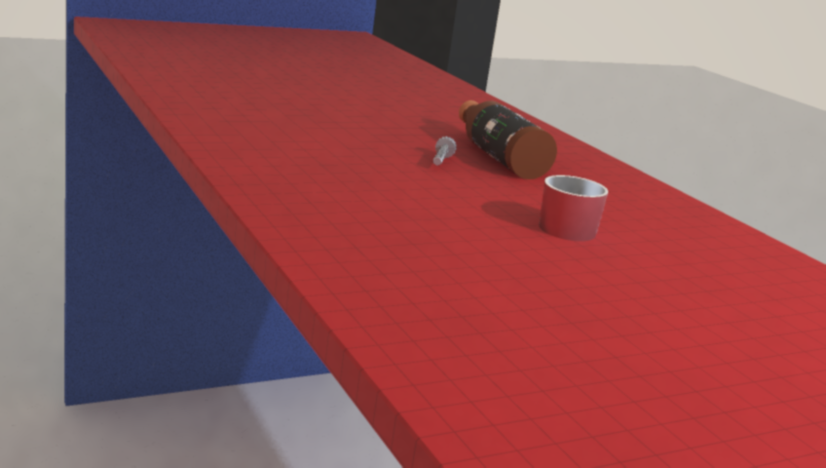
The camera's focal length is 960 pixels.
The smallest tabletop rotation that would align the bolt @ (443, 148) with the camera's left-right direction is 80°.
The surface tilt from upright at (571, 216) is 3°.
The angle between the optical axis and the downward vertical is 69°.
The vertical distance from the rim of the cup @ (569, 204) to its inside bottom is 40 mm.
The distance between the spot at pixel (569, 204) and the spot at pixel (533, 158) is 184 mm.
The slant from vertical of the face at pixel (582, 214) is 3°.
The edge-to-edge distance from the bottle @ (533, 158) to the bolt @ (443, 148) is 34 mm.
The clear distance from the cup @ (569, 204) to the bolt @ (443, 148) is 155 mm.
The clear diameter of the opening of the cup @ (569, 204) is 56 mm.
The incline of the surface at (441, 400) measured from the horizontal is 0°.
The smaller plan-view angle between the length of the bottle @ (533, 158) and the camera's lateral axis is 69°.
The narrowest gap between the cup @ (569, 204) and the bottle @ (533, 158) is 121 mm.
